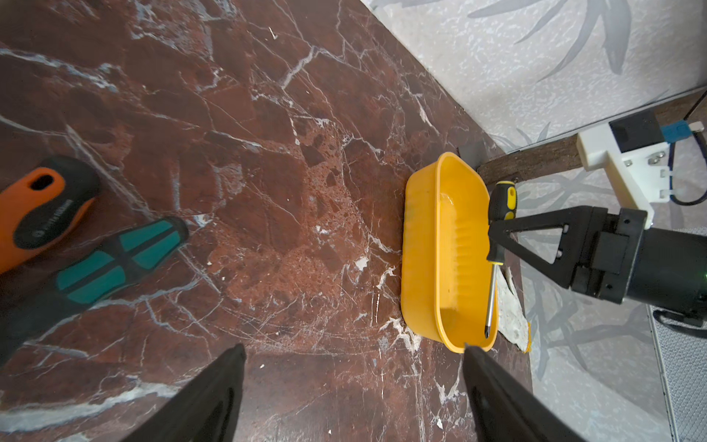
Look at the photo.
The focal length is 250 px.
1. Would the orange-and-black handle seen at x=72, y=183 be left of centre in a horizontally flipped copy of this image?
No.
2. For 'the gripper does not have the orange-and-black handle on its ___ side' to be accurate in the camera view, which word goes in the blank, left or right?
Right.
